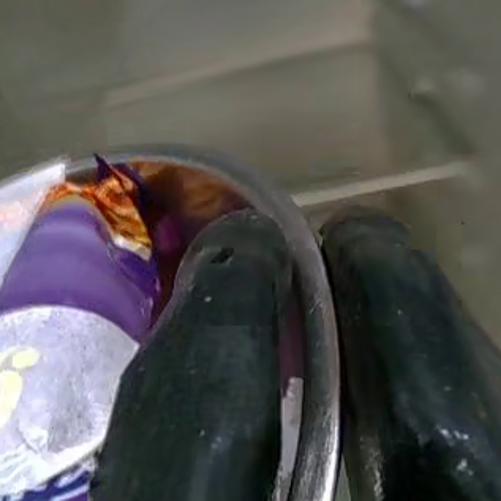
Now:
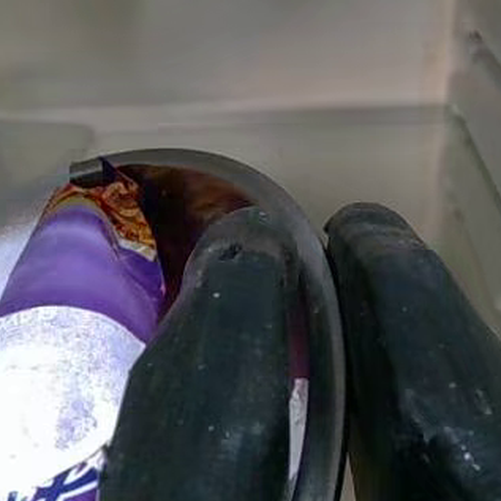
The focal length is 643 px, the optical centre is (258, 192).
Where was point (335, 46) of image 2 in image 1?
[272, 10]
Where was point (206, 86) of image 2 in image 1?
[179, 59]
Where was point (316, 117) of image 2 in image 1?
[269, 70]
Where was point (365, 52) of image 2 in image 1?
[295, 11]
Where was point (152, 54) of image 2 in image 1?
[134, 41]
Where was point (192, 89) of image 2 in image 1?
[168, 64]
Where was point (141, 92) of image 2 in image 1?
[130, 73]
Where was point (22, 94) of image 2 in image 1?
[38, 90]
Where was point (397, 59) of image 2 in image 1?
[320, 11]
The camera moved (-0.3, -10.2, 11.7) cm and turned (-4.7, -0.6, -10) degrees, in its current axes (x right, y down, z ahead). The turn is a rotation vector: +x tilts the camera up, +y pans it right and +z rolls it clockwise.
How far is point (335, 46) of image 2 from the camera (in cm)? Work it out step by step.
Match in image 1: (272, 10)
Lens distortion: small
With the camera's turn undone = (272, 10) rotated by (4.7, 0.6, 10) degrees = (316, -42)
Parallax in y = -42 − 46 = -88 px
Pixels from centre = -42 − 192 = -234 px
Depth = (focal length × move down − pixels from centre × move ahead) / parallax = (643 × (-10.2) − (-234) × 11.7) / (-88) = (-6558.6 − (-2737.8)) / (-88) = -3820.8 / (-88) = 43.4 cm
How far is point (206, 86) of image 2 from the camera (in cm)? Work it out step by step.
Match in image 1: (179, 59)
Lens distortion: small
With the camera's turn undone = (179, 59) rotated by (4.7, 0.6, 10) degrees = (214, -8)
Parallax in y = -8 − 86 = -94 px
Pixels from centre = -8 − 192 = -200 px
Depth = (focal length × move down − pixels from centre × move ahead) / parallax = (643 × (-10.2) − (-200) × 11.7) / (-94) = (-6558.6 − (-2340)) / (-94) = -4218.6 / (-94) = 44.9 cm
